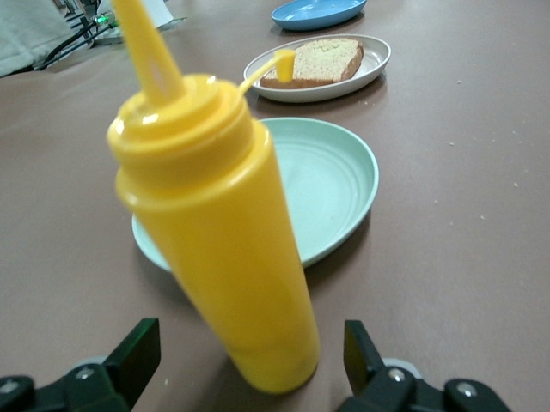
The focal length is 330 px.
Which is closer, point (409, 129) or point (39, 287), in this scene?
point (39, 287)

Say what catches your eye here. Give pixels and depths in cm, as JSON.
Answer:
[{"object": "yellow squeeze bottle", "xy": [216, 223], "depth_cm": 8.6}]

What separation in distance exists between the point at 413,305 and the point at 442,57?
0.388 meters

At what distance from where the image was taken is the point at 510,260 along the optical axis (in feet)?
0.662

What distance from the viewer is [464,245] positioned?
0.711 ft

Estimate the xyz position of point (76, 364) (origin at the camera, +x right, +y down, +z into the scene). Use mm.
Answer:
(-125, 97, 204)

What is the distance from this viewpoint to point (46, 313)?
23.9 cm

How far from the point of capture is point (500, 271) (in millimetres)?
197

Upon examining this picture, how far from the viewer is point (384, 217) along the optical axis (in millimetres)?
247

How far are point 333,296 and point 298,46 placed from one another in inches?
16.58

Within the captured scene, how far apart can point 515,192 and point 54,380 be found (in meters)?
0.333

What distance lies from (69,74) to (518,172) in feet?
2.798

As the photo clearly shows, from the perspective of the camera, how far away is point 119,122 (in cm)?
8.3

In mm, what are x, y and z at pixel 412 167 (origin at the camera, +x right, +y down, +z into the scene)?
(116, -34, 284)

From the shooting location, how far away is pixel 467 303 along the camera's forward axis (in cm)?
18.7

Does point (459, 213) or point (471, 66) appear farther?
point (471, 66)

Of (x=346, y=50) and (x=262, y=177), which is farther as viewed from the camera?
(x=346, y=50)

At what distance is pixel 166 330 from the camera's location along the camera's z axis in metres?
0.210
